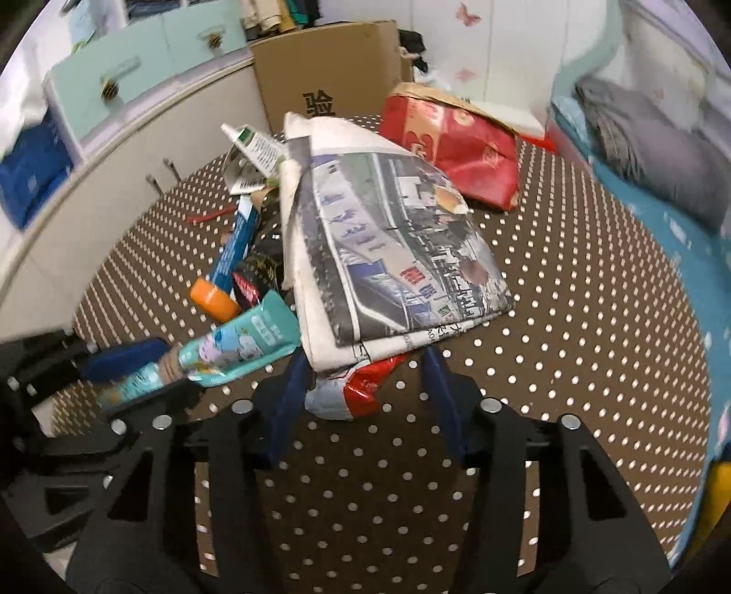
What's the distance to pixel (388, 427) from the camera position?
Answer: 10.8 cm.
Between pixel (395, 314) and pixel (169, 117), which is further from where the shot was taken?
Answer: It would be pixel (169, 117).
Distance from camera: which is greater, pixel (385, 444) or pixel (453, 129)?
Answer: Pixel (453, 129) is deeper.
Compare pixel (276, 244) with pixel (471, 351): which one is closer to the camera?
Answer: Pixel (471, 351) is the nearer one.
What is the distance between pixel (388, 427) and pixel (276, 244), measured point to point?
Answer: About 11.6 cm.
